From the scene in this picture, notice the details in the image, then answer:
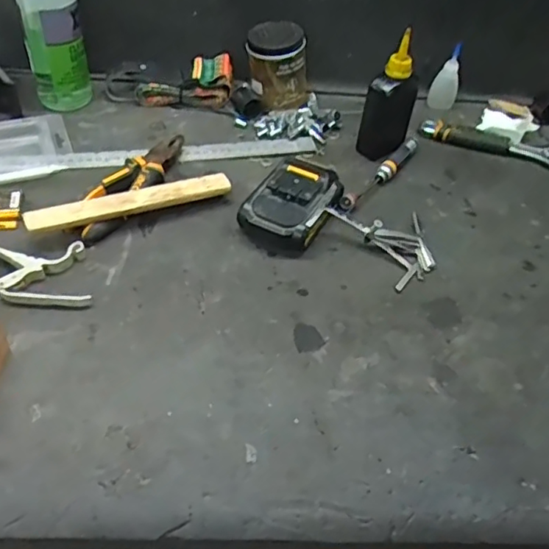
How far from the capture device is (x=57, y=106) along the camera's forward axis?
0.73 meters

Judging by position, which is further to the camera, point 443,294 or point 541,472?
point 443,294

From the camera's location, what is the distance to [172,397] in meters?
0.45

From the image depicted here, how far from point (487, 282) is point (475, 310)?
1.82 inches

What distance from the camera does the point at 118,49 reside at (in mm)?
735

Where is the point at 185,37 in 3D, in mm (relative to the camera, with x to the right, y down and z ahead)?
(-114, -303, 743)

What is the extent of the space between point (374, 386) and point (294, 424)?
0.249 feet

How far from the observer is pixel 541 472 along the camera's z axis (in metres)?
0.43

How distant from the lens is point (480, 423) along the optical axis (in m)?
0.46

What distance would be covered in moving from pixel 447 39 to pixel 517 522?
0.59 meters

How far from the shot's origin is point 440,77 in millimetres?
786

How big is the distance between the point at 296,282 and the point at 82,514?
0.860 ft

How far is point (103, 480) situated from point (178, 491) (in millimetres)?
53

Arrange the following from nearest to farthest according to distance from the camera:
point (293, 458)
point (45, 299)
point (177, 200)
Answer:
point (293, 458) → point (45, 299) → point (177, 200)

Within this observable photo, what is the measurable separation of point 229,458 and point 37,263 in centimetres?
25.2

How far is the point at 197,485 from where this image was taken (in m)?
0.41

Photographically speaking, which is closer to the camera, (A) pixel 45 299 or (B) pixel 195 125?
(A) pixel 45 299

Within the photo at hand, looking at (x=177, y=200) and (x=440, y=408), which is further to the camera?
(x=177, y=200)

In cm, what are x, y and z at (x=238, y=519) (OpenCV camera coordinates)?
(-2.5, 16.6, 39.6)

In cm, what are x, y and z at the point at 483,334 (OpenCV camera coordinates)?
(18.8, 5.4, 52.3)

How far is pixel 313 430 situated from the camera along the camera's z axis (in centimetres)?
44.4

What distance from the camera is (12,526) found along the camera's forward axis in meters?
0.38

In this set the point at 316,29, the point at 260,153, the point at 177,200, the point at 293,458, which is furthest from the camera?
the point at 316,29
